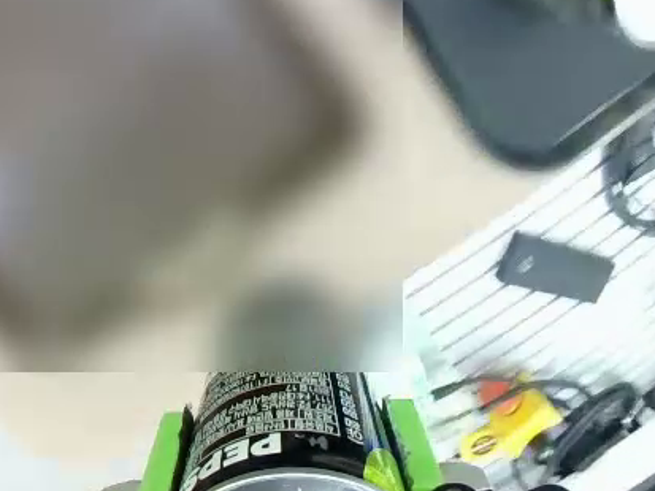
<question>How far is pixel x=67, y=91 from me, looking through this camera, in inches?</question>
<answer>About 11.7 inches.</answer>
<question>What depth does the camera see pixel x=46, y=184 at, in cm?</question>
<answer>About 32.2 centimetres.</answer>
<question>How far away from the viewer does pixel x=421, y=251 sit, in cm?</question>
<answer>About 39.2 centimetres.</answer>
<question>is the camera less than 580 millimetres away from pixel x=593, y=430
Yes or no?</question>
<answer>No.</answer>
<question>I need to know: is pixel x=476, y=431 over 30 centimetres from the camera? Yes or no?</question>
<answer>Yes.</answer>
